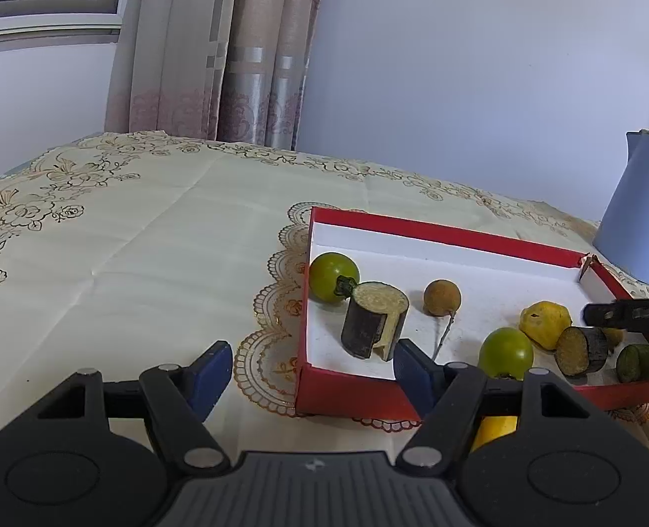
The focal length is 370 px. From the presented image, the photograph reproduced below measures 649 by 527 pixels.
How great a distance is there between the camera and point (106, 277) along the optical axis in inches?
9.06

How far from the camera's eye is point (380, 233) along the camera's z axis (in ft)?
1.06

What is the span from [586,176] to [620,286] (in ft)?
2.85

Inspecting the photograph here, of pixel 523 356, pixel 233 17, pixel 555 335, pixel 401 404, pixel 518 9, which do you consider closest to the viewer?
pixel 401 404

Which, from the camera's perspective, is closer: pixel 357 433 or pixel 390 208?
pixel 357 433

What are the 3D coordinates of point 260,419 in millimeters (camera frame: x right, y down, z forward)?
(-31, 75, 166)

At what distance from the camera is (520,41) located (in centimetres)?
85.7

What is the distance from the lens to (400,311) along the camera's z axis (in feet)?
0.66

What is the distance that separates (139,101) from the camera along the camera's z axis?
0.70 metres

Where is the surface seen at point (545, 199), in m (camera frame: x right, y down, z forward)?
(0.702, -0.199, 1.018)

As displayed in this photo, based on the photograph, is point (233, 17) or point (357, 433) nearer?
point (357, 433)

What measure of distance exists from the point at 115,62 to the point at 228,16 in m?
0.30

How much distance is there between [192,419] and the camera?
0.07 meters

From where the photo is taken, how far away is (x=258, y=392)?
180 mm

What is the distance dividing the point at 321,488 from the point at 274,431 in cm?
11.8

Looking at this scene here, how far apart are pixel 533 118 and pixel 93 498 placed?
1.22m

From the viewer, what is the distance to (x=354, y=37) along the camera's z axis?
1.09 meters

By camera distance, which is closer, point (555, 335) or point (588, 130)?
point (555, 335)

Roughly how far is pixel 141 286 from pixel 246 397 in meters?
0.11

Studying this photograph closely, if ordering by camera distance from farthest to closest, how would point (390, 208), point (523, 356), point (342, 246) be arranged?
point (390, 208), point (342, 246), point (523, 356)

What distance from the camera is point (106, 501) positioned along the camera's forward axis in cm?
4.4

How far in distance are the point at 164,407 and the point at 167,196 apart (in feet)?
1.10

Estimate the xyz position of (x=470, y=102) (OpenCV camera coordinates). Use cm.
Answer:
(45.3, -49.4, 101.2)
